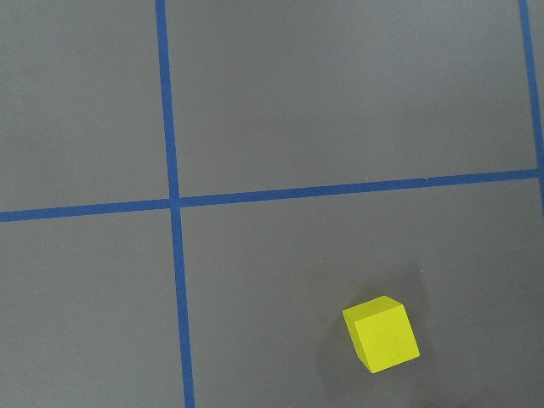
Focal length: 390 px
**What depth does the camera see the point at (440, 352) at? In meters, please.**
Maybe 0.418 meters.

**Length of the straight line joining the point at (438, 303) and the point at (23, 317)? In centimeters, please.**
That's roughly 42.5 centimeters.

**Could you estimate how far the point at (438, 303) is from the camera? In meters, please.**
It's 0.419 meters away.

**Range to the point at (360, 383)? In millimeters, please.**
I'd say 411 millimeters.

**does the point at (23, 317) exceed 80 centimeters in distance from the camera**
no

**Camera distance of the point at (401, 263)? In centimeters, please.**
Roughly 41.9 centimeters from the viewpoint.

